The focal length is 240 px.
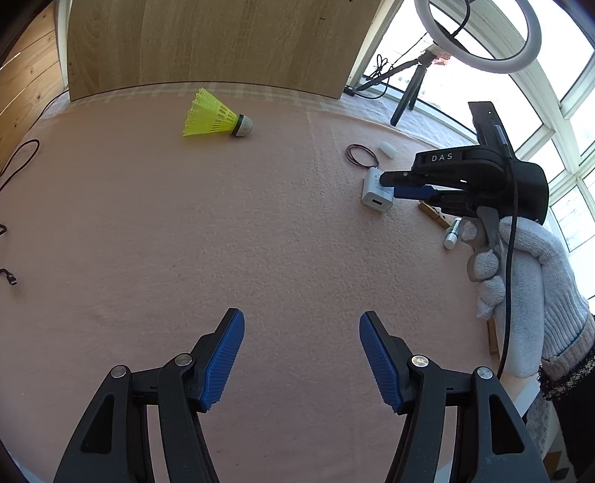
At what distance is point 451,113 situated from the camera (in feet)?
1.868

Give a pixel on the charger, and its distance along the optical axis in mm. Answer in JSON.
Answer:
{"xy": [374, 196], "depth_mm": 254}

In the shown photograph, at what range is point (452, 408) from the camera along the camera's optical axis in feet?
0.561

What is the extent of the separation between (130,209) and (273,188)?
14.7 cm

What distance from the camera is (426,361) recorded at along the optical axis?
0.068 metres

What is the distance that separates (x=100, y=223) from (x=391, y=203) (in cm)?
30.8

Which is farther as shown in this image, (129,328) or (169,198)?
(169,198)

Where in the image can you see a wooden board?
(224,39)

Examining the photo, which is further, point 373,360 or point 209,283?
point 209,283

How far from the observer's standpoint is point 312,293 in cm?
19.7

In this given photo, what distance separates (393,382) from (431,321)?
0.193m

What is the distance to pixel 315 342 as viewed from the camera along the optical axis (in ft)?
0.583

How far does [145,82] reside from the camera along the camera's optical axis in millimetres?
283

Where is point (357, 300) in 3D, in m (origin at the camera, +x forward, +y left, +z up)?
(0.206, -0.055, -0.053)

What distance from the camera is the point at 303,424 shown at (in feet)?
0.465

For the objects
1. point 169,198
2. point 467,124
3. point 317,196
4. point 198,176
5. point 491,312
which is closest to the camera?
point 491,312

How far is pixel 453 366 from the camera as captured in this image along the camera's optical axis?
19.7 cm

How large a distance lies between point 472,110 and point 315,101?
0.926 feet

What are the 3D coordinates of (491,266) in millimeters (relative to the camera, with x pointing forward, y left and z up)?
(139, -152, -18)
